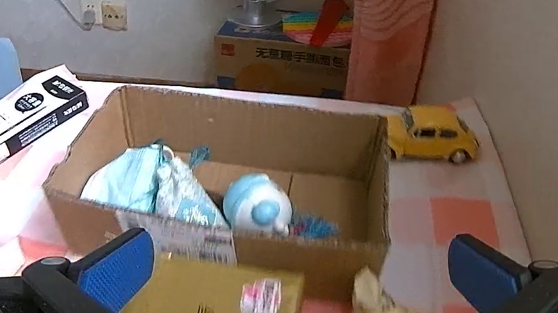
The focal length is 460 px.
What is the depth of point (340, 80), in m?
1.088
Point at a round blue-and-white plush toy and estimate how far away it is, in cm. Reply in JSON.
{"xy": [253, 202], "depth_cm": 30.9}
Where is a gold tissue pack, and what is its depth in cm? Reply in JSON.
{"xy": [220, 310], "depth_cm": 22.0}
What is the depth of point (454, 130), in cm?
41.6
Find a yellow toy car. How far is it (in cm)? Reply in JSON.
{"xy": [433, 131], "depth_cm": 41.6}
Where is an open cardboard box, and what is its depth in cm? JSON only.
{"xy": [311, 254], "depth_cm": 26.1}
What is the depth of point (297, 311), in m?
0.226
